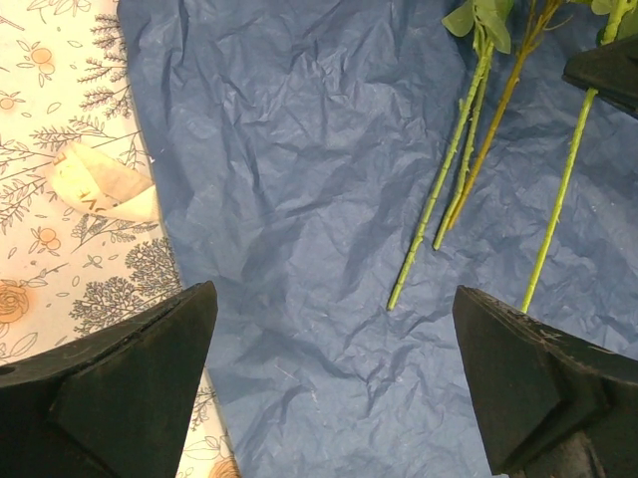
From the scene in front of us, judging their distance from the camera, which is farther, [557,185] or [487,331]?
[557,185]

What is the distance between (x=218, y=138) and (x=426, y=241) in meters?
0.184

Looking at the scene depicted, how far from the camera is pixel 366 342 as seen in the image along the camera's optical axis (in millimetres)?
336

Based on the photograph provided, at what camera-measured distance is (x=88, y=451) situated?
77 millimetres

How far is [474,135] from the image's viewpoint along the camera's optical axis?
0.366m

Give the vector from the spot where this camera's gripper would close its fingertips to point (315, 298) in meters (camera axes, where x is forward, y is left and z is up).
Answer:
(0.183, 0.008, -0.025)

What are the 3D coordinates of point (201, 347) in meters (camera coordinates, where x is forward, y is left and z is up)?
(0.136, 0.036, -0.034)

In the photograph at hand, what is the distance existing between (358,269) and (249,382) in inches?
4.64

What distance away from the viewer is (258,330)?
31.8 cm

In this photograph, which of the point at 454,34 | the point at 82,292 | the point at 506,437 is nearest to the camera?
the point at 506,437

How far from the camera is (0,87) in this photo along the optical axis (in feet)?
1.023

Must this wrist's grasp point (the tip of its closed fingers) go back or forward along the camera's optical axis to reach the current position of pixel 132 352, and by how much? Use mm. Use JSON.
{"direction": "back", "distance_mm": 57}

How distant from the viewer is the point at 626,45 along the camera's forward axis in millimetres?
252

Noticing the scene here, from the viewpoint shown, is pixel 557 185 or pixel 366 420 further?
pixel 557 185

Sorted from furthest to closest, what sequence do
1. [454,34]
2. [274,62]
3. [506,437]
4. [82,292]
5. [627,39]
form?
[454,34]
[274,62]
[82,292]
[627,39]
[506,437]

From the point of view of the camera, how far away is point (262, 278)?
324 mm

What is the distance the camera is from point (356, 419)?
326 mm

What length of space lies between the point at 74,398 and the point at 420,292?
0.304 meters

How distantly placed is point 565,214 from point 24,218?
437 mm

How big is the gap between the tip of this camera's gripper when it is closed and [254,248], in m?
0.184

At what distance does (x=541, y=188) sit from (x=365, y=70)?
0.625 ft

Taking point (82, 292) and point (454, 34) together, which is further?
point (454, 34)

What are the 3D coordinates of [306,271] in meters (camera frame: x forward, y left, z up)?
(0.332, 0.009, -0.025)

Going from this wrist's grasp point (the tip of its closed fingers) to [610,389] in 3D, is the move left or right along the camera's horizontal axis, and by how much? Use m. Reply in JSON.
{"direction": "right", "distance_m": 0.039}

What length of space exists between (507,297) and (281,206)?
210 millimetres

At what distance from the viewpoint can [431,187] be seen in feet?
1.181

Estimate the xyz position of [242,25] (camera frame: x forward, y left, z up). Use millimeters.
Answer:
(336, 59, 166)
